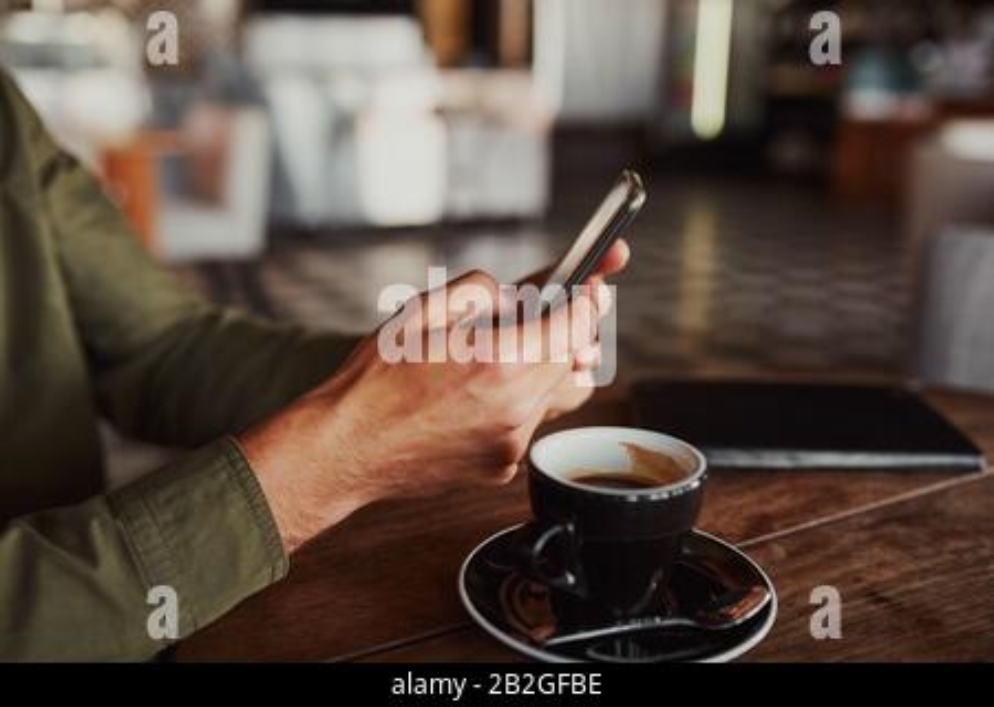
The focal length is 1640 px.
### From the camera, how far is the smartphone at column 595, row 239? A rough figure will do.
Roughly 0.83 m from the viewpoint.

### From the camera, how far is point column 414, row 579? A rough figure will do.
Roughly 0.84 m from the viewpoint.

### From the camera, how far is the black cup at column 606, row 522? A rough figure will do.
Roughly 0.75 m from the viewpoint.

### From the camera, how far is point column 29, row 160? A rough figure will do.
Roughly 1.08 m from the viewpoint.

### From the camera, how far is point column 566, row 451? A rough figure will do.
Roughly 0.82 m from the viewpoint.

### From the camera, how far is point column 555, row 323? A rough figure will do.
Roughly 0.79 m from the viewpoint.

